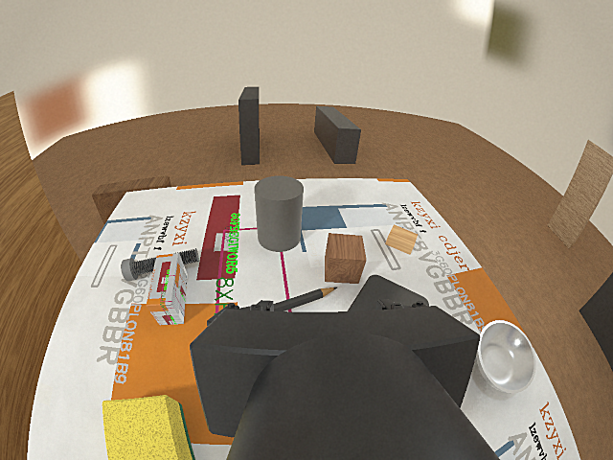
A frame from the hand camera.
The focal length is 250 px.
### what is distance of the cylinder at pixel 279,212 to the camera
A rough figure will do.
25 cm

### Tell which is farther away: the sponge at pixel 146,429 or the bowl at pixel 506,357.
the bowl

### Checking: how far is the bolt at pixel 147,265 from the pencil at pixel 302,299? A rough figure will do.
17 cm

### When you look at this picture and think about how far things are from the camera, which would you say is nearer, the pencil at pixel 302,299 or the box at pixel 168,289?
the box

### Is the distance from the camera to the bolt at pixel 147,265 greater than the distance to the block at pixel 401,239? (Y/N)
N

### Distance between the cylinder at pixel 279,212 and the box at pixel 168,289 please
A rough figure will do.
13 cm

